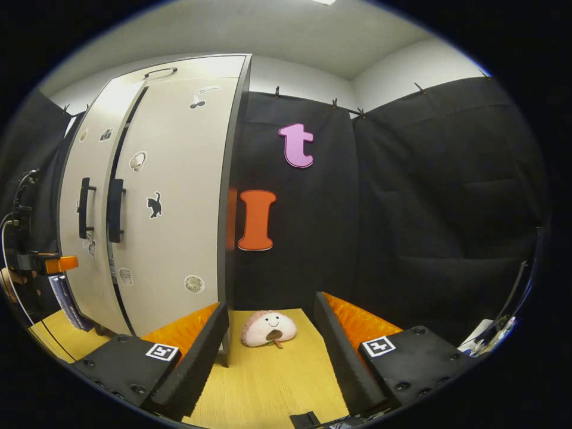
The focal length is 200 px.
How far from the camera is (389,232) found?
0.865 meters

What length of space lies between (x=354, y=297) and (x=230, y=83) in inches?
48.75

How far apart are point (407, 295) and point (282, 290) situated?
650mm

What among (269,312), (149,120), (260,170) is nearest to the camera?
(149,120)

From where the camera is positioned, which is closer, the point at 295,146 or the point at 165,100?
the point at 165,100

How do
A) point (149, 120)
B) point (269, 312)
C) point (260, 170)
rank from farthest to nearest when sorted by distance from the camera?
point (260, 170), point (269, 312), point (149, 120)

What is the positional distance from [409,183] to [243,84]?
0.843 m

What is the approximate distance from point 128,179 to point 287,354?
32.37 inches

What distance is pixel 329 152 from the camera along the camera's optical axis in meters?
1.053

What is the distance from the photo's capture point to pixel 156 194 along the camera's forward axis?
330 mm

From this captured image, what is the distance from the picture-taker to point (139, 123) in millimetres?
320

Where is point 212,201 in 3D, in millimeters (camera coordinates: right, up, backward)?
(-150, 32, -367)

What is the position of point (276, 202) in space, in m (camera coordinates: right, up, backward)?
(-0.046, 0.070, -0.955)

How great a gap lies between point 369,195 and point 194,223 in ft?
3.077

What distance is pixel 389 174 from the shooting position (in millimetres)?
896

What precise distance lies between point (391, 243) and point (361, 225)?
23.2 cm

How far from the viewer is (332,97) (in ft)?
5.189

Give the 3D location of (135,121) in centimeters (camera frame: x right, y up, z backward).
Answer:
(-37.5, 28.1, -31.7)

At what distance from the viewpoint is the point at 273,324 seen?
605 millimetres

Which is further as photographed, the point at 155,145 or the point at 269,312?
the point at 269,312

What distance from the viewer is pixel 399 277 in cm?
75.5

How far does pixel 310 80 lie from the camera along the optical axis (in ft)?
4.865

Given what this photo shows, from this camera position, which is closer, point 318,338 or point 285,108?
point 318,338
